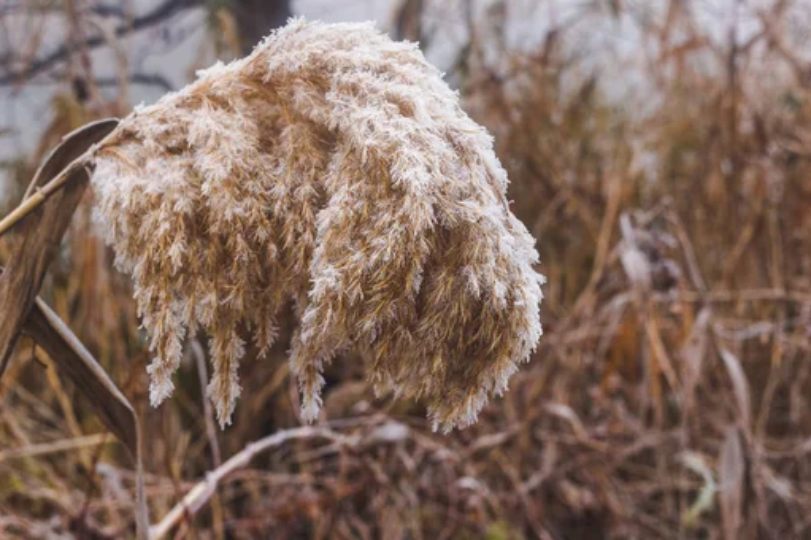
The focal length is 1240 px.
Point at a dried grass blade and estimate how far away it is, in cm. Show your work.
Location: (92, 391)
Opposite edges: (38, 299), (146, 534)
Span in the image = √((146 - 38)² + (534 - 299)²) = 259 px
Physical span ≈ 11.5 cm
Depth = focal length · physical span / span in the image = 1240 · 11.5 / 259 = 55.1 cm
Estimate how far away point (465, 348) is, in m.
0.45
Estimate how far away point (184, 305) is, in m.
0.45
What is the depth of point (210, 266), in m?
0.45
